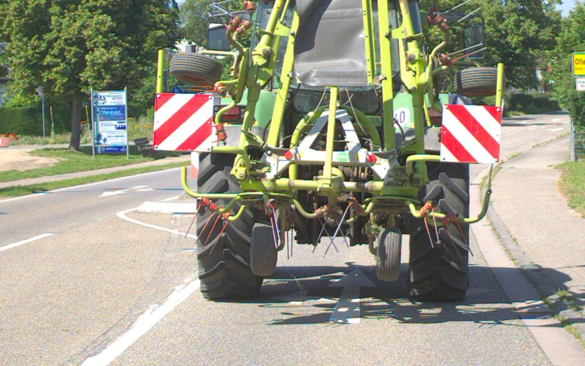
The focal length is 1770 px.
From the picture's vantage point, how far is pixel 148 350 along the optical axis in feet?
39.8

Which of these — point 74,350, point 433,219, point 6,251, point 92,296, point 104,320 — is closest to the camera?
point 74,350

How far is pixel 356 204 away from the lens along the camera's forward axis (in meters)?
14.8

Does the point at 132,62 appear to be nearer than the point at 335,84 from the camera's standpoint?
No

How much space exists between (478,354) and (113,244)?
10.7 meters

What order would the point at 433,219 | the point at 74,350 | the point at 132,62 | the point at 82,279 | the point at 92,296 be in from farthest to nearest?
the point at 132,62, the point at 82,279, the point at 92,296, the point at 433,219, the point at 74,350

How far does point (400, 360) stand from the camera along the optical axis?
38.1 ft

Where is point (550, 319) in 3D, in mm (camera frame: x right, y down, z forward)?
(2078, 1092, 14295)

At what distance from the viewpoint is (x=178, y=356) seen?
11887mm

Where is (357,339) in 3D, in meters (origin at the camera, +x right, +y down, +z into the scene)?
(0.47, 1.12, 12.77)

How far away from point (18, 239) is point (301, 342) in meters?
11.3

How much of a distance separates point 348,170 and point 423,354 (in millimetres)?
1784

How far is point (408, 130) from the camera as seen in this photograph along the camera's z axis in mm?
13186

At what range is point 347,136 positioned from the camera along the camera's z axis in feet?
42.9

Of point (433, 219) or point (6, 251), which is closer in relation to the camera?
point (433, 219)

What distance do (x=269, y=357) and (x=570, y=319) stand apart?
11.1 feet

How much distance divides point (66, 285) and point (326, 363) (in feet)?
19.4

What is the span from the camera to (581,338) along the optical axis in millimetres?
12828

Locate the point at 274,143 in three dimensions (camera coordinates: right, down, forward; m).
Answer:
(-0.14, -0.30, 13.39)

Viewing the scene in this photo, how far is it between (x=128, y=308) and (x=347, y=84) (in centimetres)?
350

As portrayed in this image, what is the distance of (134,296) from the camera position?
15.9 metres

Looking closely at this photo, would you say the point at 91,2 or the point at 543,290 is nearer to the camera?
the point at 543,290

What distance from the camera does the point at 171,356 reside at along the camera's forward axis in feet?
38.8
